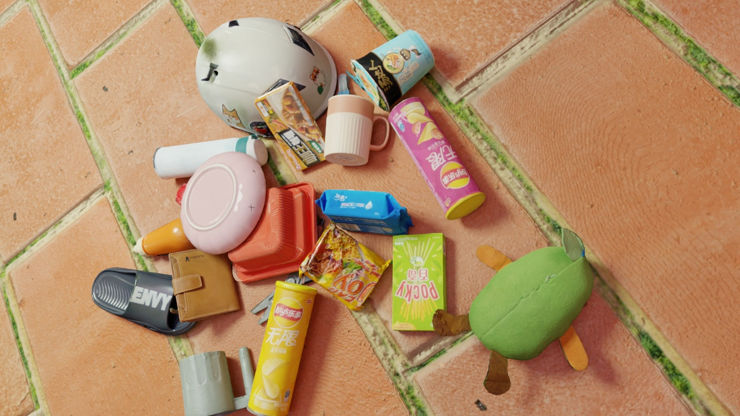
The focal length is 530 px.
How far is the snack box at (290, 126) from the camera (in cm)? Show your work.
Opposite edges: (273, 89), (314, 164)
Actual size ≈ 15.4 cm
Size in the image = √((314 - 273)² + (164 - 89)²) = 85 px
Distance = focal length · actual size / size in the image = 530 · 15.4 / 85 = 96.0 cm
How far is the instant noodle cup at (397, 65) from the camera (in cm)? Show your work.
Opposite edges: (365, 91), (422, 37)
Actual size ≈ 13.9 cm
Size in the image = √((422 - 365)² + (91 - 37)²) = 79 px
Distance = focal length · actual size / size in the image = 530 · 13.9 / 79 = 93.3 cm
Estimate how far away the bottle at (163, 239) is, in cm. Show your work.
Opposite edges: (134, 251), (182, 227)
Actual size ≈ 10.5 cm
Size in the image = √((182 - 134)² + (251 - 227)²) = 54 px
Distance = focal length · actual size / size in the image = 530 · 10.5 / 54 = 103.1 cm
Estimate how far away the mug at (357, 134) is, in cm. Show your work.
Opposite edges: (357, 95), (357, 166)
Actual size ≈ 12.6 cm
Size in the image = 166 - 95 = 71 px
Distance = focal length · actual size / size in the image = 530 · 12.6 / 71 = 94.1 cm
